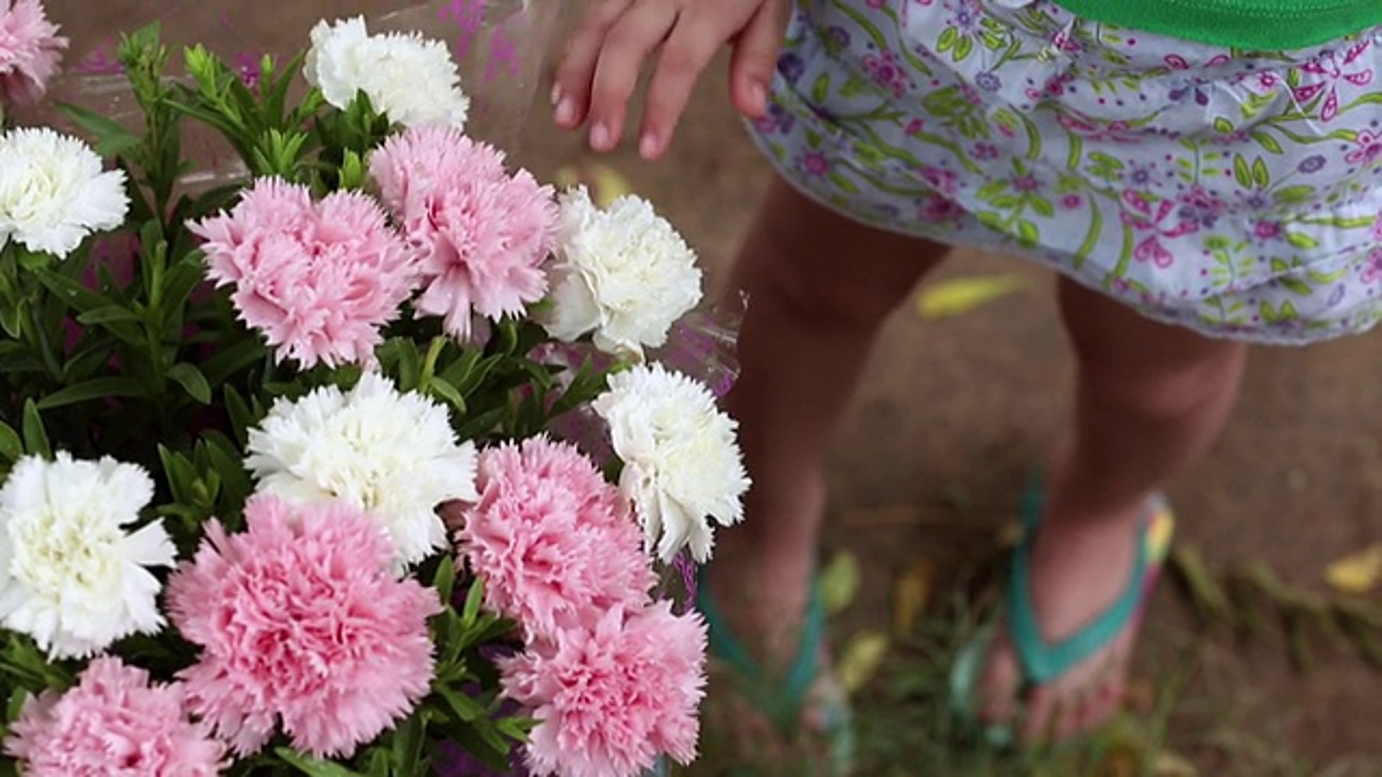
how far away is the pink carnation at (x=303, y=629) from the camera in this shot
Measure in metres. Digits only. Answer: 0.679
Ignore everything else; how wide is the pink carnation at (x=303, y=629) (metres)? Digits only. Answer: 0.066
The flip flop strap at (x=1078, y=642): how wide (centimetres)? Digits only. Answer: 6.1
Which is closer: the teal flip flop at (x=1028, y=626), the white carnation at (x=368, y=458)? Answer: white carnation
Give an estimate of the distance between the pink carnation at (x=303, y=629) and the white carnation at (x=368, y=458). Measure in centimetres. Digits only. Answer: 4.8
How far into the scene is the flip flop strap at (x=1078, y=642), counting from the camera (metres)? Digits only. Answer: 1.114
